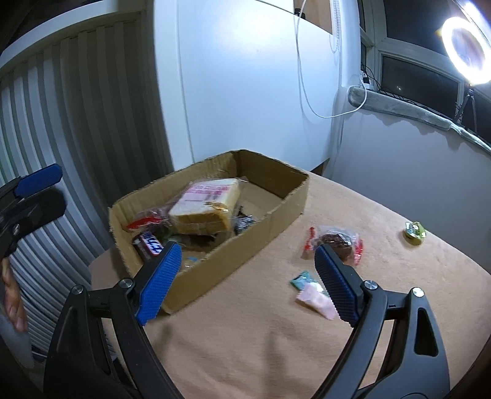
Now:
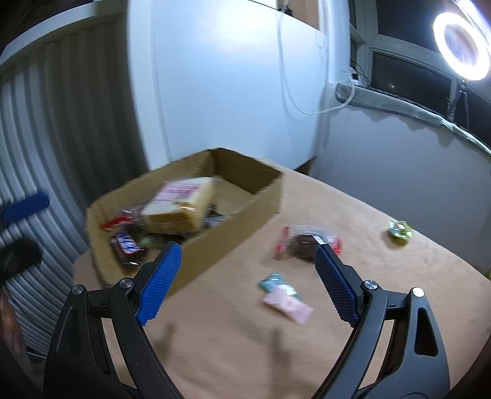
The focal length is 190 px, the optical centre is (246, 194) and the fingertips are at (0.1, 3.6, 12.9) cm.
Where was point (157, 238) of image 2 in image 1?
[185, 238]
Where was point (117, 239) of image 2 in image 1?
[142, 240]
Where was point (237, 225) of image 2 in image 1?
[268, 225]
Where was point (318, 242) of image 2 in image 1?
[344, 241]
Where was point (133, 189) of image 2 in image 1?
[156, 189]
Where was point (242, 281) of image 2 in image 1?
[274, 280]
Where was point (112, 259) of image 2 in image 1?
[136, 260]
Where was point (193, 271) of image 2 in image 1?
[225, 271]
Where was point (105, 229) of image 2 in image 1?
[128, 229]
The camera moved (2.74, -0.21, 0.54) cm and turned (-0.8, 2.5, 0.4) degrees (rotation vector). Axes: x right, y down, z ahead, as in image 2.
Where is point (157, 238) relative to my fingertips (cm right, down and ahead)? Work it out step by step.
Match in image 1: (185, 238)
Lens distortion: too large to triangulate
Depth ~ 23.2 cm
Right of the camera ~ -12.0 cm
Down from the camera ~ 5.8 cm
Offset = (right, down, depth) - fingertips = (-12.0, 5.8, 23.2) - (0.1, 3.6, 12.9) = (-12.1, 2.2, 10.3) cm
Between the fingers? no
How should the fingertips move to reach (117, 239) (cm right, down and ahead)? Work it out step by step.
Match in image 1: (142, 240)
Lens distortion: too large to triangulate
Depth ~ 21.3 cm
Right of the camera ~ -17.7 cm
Down from the camera ~ 6.2 cm
Offset = (right, down, depth) - fingertips = (-17.7, 6.2, 21.3) - (0.1, 3.6, 12.9) = (-17.8, 2.6, 8.4) cm
Between the fingers? no
